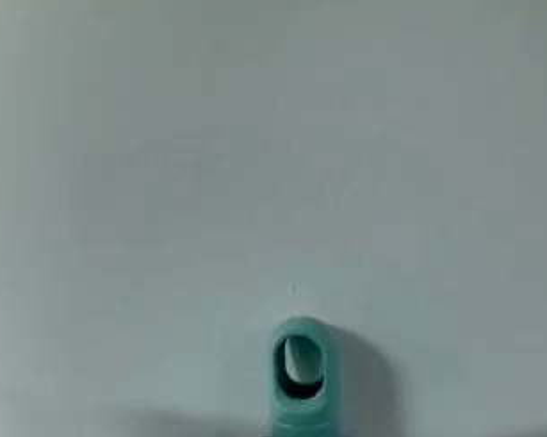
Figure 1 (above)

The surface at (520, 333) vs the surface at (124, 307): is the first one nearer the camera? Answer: yes
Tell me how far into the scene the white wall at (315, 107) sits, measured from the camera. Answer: 9.1 centimeters
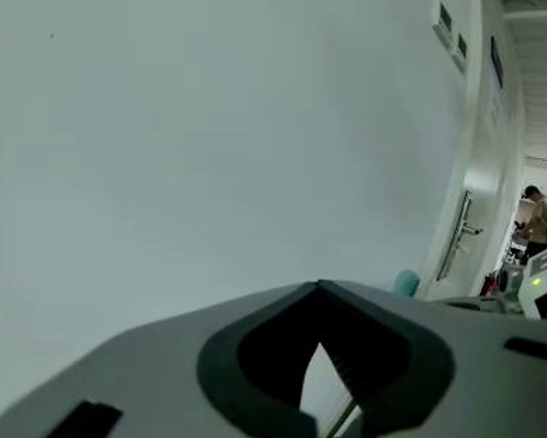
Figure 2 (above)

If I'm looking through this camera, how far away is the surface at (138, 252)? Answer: 19.0 centimeters
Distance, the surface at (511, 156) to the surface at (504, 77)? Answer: 90.1 centimeters
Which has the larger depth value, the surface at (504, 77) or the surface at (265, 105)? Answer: the surface at (504, 77)
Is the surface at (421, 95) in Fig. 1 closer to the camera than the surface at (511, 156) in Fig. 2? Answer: yes
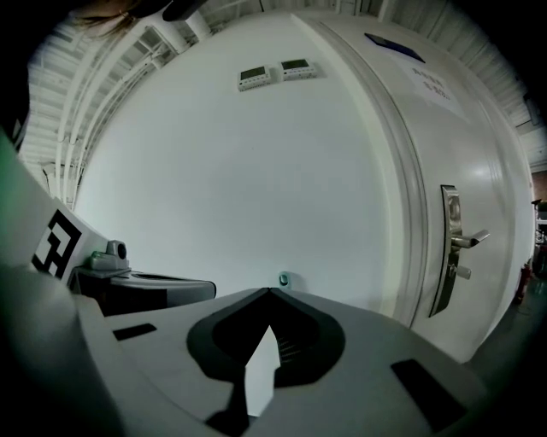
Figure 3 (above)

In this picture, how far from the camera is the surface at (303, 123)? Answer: 21.8 centimeters
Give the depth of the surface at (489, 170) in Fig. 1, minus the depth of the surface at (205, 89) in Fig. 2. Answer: -9.2 centimeters
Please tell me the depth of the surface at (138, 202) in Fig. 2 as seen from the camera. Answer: 17.7 centimeters
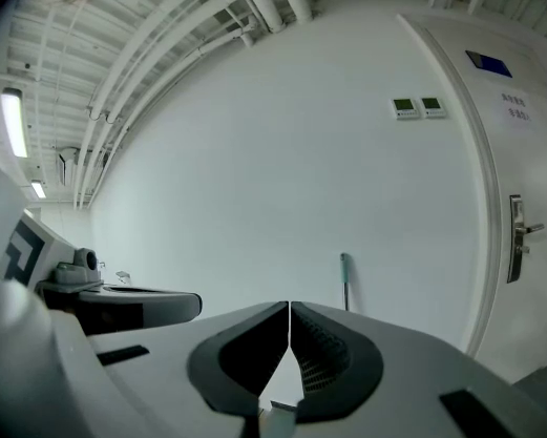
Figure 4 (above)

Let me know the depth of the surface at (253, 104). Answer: 65.9 centimeters
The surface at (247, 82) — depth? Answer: 68.0 centimeters
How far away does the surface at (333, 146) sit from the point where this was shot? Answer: 51.1 centimeters
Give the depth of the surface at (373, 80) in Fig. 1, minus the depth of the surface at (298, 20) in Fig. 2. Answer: -7.6 centimeters
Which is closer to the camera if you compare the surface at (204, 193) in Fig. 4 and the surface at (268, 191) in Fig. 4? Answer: the surface at (268, 191) in Fig. 4
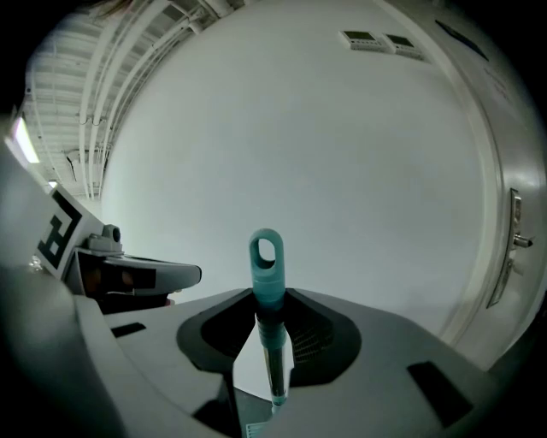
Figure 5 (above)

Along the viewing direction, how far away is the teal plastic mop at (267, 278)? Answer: 9.2 centimeters
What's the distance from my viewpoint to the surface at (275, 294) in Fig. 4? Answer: 61.3 centimeters
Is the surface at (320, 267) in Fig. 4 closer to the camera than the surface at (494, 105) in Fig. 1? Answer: no
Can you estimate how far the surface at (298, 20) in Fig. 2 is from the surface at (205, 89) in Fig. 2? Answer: 13.0 centimeters
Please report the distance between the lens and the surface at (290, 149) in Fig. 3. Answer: 22.5 centimeters
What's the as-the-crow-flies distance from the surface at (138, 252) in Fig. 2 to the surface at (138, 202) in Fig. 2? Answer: 4.7 centimeters
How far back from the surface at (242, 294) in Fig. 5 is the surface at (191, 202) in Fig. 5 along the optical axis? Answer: 22.1 centimeters
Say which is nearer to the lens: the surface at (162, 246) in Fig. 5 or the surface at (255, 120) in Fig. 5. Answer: the surface at (255, 120) in Fig. 5
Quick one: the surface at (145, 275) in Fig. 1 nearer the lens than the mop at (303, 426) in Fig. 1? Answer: no
